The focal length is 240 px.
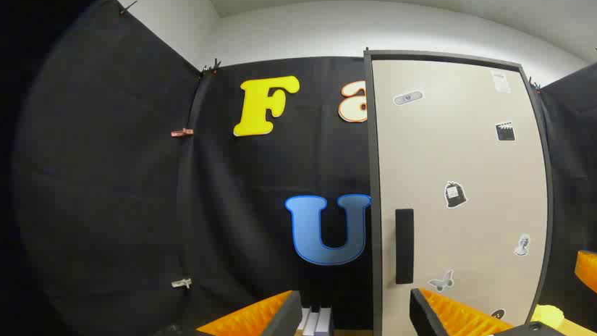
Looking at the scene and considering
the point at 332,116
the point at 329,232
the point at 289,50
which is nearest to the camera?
the point at 329,232

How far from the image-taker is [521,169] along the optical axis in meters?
0.29

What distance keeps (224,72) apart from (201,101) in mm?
201

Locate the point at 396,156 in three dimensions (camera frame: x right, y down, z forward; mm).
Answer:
(171, -24, 378)

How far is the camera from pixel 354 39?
1028mm

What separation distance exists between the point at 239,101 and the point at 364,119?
56.5 centimetres

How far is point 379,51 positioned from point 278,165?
1.992ft

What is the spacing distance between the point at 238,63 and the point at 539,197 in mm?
1342

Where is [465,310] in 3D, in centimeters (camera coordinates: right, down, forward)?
(8.7, 9.0, 7.9)

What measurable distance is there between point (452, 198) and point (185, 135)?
105.2cm

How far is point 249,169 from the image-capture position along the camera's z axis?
92.8 cm

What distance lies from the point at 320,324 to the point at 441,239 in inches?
16.45

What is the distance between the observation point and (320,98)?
3.115ft

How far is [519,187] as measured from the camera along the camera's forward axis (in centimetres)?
28.9

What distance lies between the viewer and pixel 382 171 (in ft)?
1.25

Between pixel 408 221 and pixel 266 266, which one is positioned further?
pixel 266 266

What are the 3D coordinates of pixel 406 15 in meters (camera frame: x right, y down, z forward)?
(0.564, -1.083, 1.007)

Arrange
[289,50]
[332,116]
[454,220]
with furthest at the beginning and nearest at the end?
[289,50] → [332,116] → [454,220]

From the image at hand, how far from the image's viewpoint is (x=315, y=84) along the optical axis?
0.97 meters

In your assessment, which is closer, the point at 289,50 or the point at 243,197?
the point at 243,197

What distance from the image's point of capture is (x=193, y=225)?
2.988 feet

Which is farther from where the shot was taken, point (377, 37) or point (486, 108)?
point (377, 37)

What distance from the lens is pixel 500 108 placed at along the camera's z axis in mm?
324
